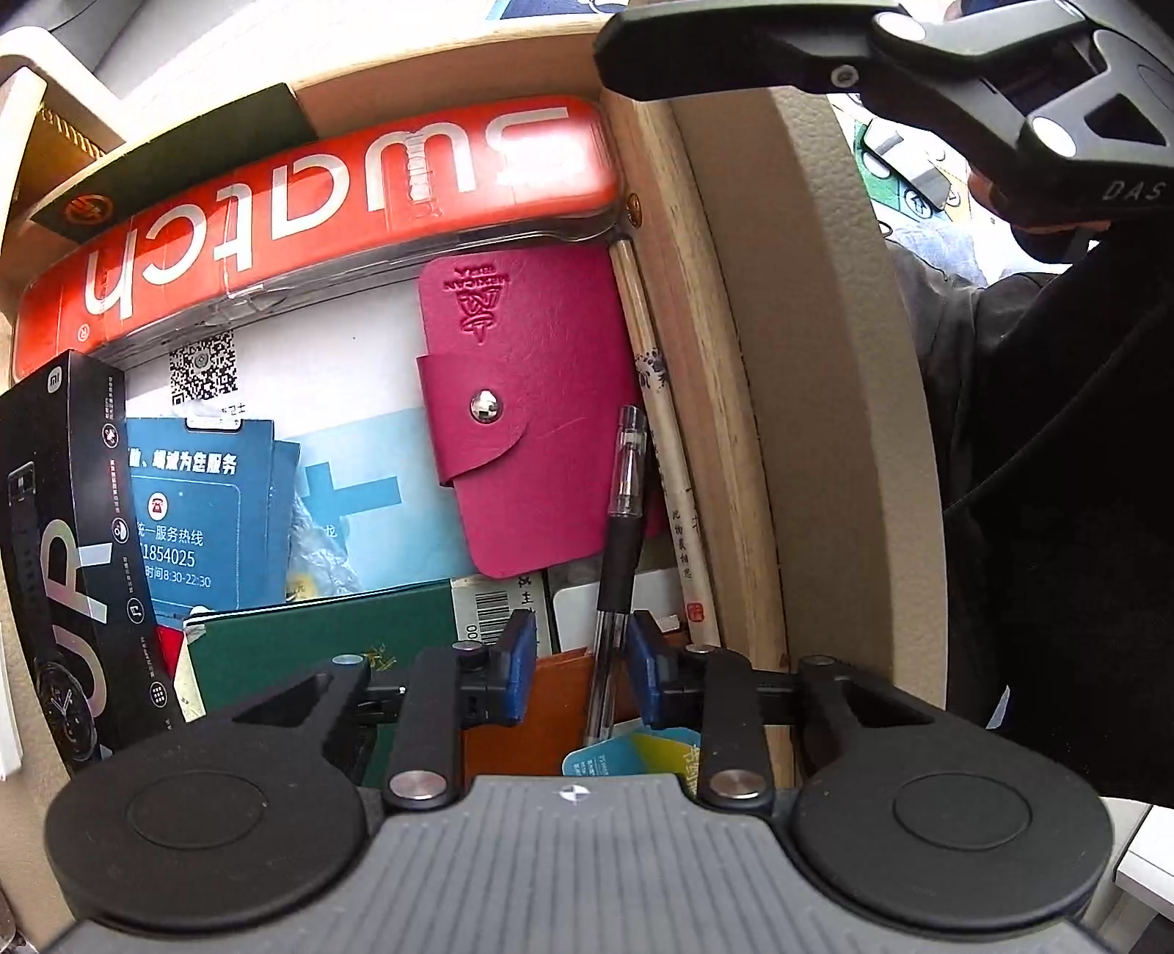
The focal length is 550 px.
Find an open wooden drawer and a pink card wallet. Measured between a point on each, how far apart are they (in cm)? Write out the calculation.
Open wooden drawer: at (726, 410), depth ≈ 13.8 cm
Pink card wallet: at (529, 410), depth ≈ 16.4 cm
Difference in the image plane ≈ 5.3 cm
Depth difference = 16.4 − 13.8 = 2.6 cm
Straight-line distance = √(difference in the image plane² + depth difference²) = √(5.3² + 2.6²) = 5.9 cm
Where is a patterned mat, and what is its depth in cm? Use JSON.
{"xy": [910, 191], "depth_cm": 55.5}
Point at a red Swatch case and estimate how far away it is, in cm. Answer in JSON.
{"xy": [330, 191], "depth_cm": 14.7}
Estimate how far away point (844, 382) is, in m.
0.094
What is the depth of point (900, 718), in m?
0.072
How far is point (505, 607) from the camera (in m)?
0.168
